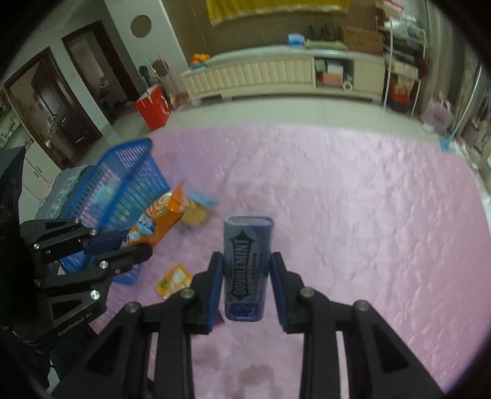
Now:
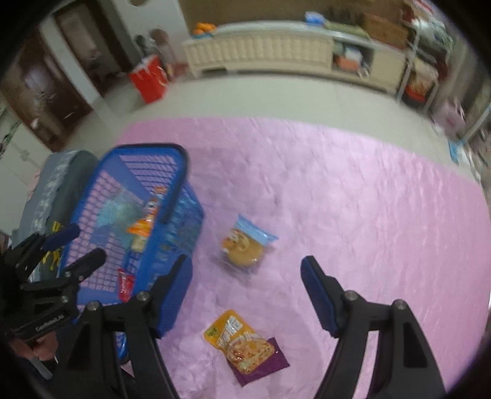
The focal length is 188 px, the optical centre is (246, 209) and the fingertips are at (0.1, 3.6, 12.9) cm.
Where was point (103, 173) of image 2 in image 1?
[102, 165]
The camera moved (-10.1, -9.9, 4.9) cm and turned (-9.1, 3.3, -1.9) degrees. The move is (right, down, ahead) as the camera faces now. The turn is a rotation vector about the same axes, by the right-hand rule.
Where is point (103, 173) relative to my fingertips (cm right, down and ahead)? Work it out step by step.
Same point in image 1: (102, 165)
Lens distortion: too large to triangulate
Estimated depth ≈ 22.7 cm
Right of the camera ≈ -22.4 cm
Down from the camera ≈ -5.5 cm
Offset = (right, down, depth) − fingertips = (-22.4, -5.5, 22.7) − (0.1, 3.6, 12.9) = (-22.5, -9.1, 9.8) cm
Between the fingers? no
